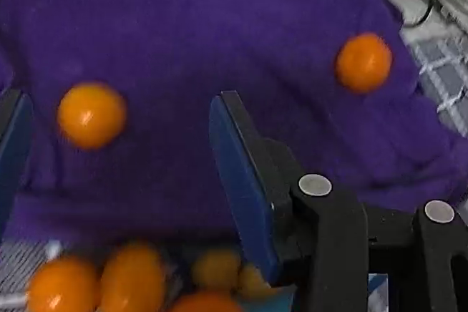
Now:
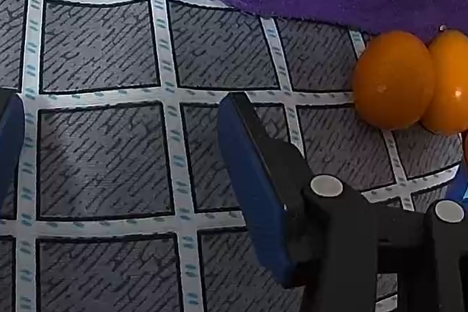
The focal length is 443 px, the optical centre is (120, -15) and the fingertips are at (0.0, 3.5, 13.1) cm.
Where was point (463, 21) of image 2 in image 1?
[149, 233]
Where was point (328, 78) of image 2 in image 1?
[18, 284]
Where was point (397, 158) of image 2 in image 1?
out of view
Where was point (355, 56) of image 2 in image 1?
[47, 262]
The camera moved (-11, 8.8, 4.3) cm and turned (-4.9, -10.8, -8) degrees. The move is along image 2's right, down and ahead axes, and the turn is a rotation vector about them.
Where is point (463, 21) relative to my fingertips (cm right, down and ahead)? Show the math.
In image 1: (149, 233)
Lens distortion: too large to triangulate
Depth ≈ 14.3 cm
Right of the camera ≈ 14.3 cm
Down from the camera ≈ 1.5 cm
Offset = (right, down, depth) - fingertips = (14.3, 1.5, 14.3) - (0.0, 3.5, 13.1) = (14.3, -2.0, 1.2) cm
Between the fingers? no
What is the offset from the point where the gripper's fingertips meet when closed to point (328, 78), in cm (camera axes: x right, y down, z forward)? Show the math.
In image 1: (18, 284)
Lens distortion: too large to triangulate
Depth ≈ 14.7 cm
Right of the camera ≈ 7.6 cm
Down from the camera ≈ 3.4 cm
Offset = (right, down, depth) - fingertips = (7.6, 3.4, 14.7) - (0.0, 3.5, 13.1) = (7.6, -0.1, 1.6) cm
Between the fingers? no
